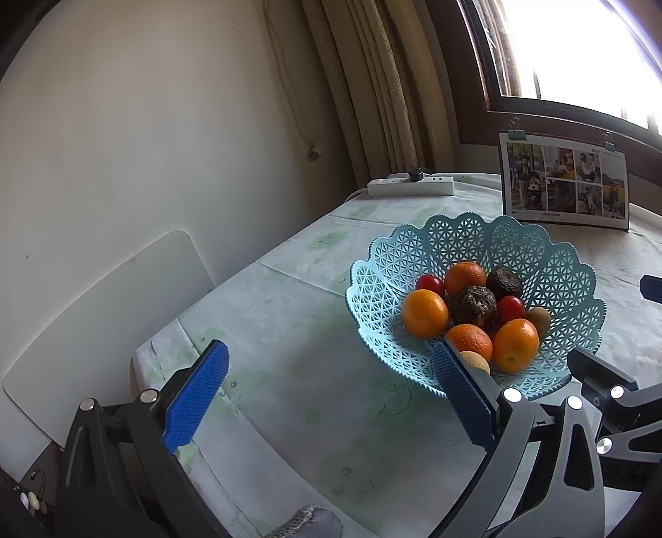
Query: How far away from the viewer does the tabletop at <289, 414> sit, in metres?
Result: 0.168 metres
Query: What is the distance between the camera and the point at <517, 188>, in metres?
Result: 0.300 metres
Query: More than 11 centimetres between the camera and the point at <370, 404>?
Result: yes
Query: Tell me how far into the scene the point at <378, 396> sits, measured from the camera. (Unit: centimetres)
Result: 16.7 centimetres
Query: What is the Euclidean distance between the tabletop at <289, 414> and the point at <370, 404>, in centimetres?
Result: 6.0 centimetres
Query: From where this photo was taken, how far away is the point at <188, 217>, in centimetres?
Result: 55.8 centimetres
